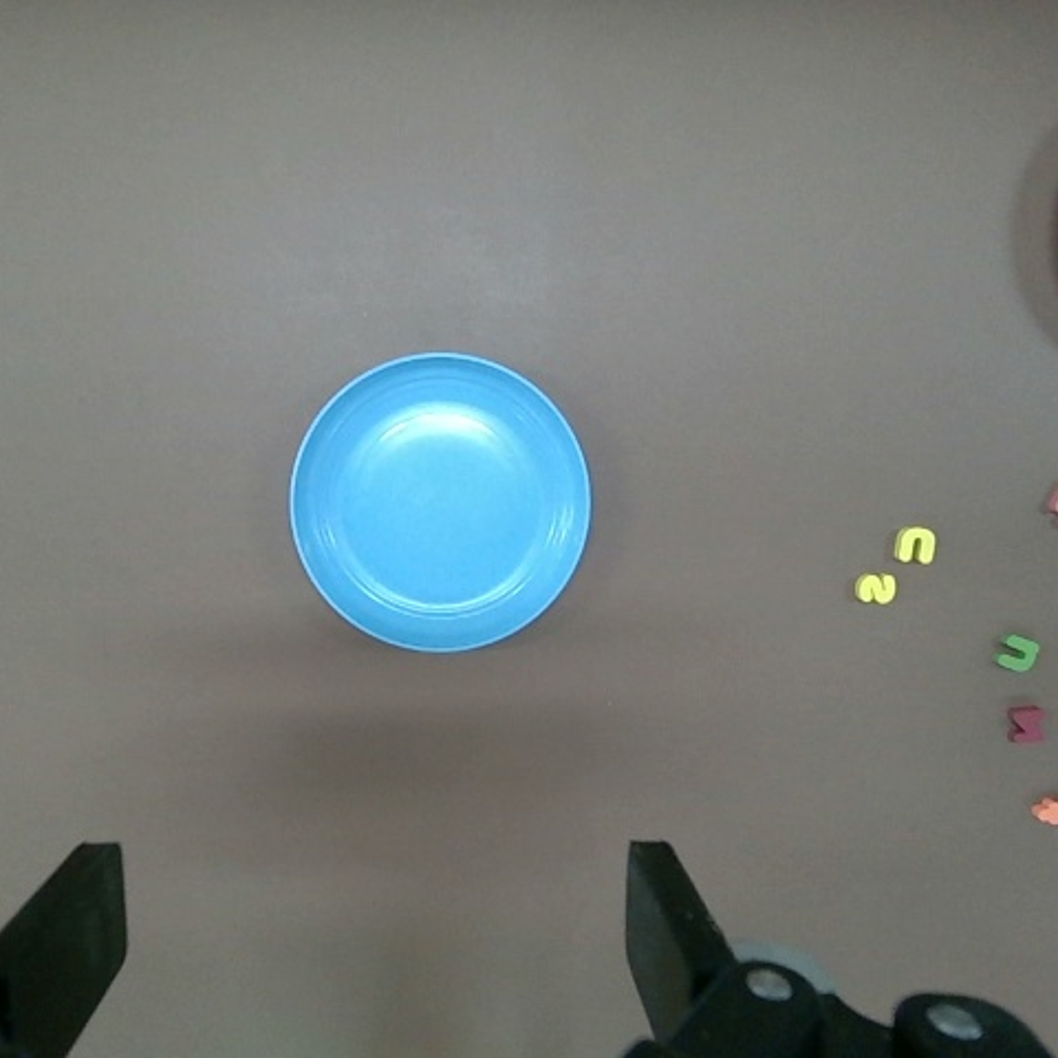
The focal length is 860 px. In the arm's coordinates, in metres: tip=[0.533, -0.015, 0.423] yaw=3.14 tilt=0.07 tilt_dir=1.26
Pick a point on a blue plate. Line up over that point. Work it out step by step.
Blue plate: pixel (437, 497)
Spot straight below the gripper: (431, 532)
Error right in the picture ~ 0.005 m
Error up in the picture ~ 0.024 m
Picture right, in the arm's axes = (cos(yaw), sin(yaw)) = (cos(3.14), sin(3.14)) = (-1.000, 0.002)
Picture up, in the arm's axes = (-sin(yaw), cos(yaw)) = (-0.002, -1.000)
Move = error right * picture right + error up * picture up = 0.005 * (-1.000, 0.002) + 0.024 * (-0.002, -1.000) = (-0.005, -0.024) m
Goal = tip + move = (0.533, -0.015) + (-0.005, -0.024) = (0.528, -0.039) m
Length of the move = sqrt((-0.005)**2 + (-0.024)**2) = 0.025 m
Already lined up (within 0.02 m)? 0.025 >= 0.02, so no
